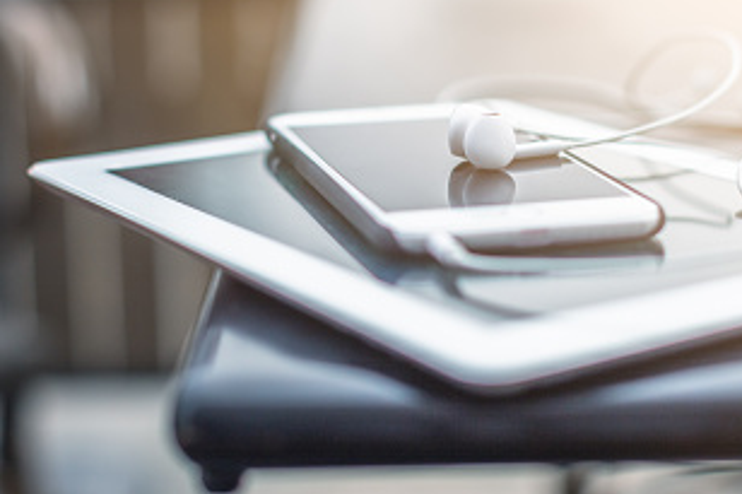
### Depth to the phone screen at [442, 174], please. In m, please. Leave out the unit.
0.556

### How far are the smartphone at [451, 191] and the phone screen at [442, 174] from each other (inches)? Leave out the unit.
0.7

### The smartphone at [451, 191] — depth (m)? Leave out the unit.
0.539

